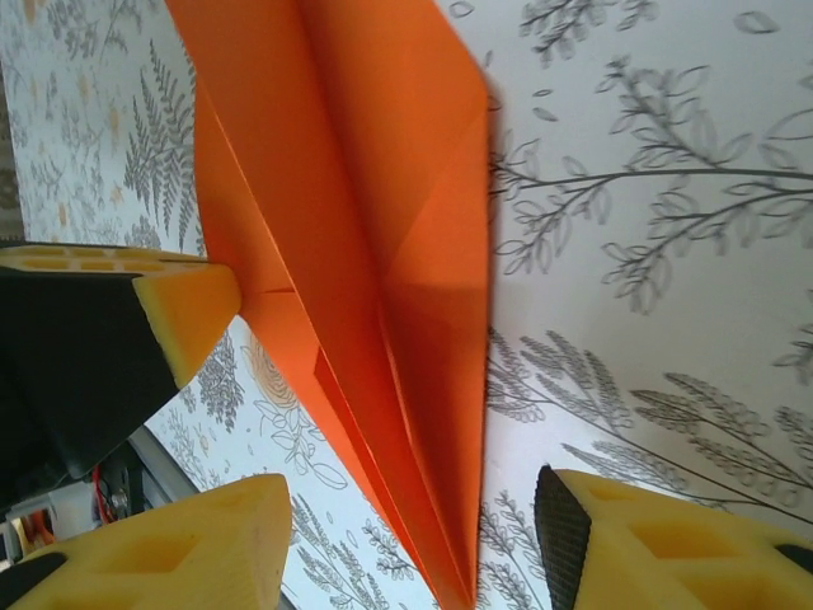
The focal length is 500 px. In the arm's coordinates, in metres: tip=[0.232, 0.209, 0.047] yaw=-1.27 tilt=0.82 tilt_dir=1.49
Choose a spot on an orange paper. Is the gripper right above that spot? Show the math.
Orange paper: pixel (339, 120)
Spot straight below the gripper: (525, 431)
Error right in the picture ≈ -0.055 m
Error up in the picture ≈ 0.079 m
Picture right, in the arm's axes = (cos(yaw), sin(yaw)) = (cos(-1.27), sin(-1.27)) = (0.296, -0.955)
Picture up, in the arm's axes = (-sin(yaw), cos(yaw)) = (0.955, 0.296)
Move = error right * picture right + error up * picture up = -0.055 * (0.296, -0.955) + 0.079 * (0.955, 0.296) = (0.059, 0.076) m
Target = tip + move = (0.232, 0.209) + (0.059, 0.076) = (0.291, 0.285) m
Length of the move = sqrt(0.059^2 + 0.076^2) = 0.096 m
Lined up (within 0.02 m)? 0.096 >= 0.02, so no
